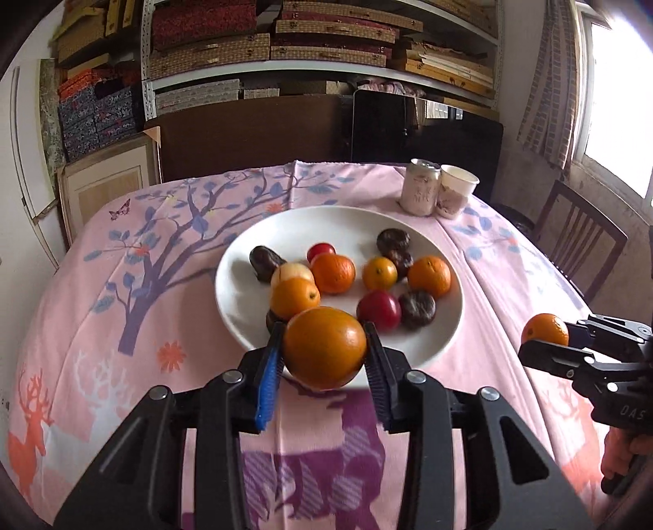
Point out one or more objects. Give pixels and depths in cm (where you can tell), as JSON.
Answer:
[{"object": "wide white plate", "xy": [245, 310], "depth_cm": 22.9}, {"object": "pink tablecloth", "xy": [102, 326]}, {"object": "paper cup", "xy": [455, 192], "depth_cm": 37.0}]

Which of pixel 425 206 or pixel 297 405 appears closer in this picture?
pixel 297 405

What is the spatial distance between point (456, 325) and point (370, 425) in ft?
0.372

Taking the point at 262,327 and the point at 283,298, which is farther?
the point at 262,327

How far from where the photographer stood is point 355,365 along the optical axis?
10.0 cm

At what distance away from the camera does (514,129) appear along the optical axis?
983 mm

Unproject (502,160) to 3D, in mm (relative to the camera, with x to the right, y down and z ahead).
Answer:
(1125, -678, 1167)

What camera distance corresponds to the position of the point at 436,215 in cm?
41.5

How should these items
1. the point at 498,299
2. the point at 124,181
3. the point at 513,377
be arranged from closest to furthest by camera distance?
the point at 513,377
the point at 498,299
the point at 124,181

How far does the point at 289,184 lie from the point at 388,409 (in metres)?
0.445

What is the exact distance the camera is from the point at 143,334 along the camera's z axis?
0.206 metres

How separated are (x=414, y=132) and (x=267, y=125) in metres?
0.670

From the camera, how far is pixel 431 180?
0.365 metres

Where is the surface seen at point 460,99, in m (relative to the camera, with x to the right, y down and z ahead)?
(0.788, -0.967, 1.029)

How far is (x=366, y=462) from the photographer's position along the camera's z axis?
142mm

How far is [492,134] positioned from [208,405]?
1607 mm

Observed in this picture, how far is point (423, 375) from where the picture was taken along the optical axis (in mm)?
76

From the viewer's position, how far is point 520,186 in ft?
3.639
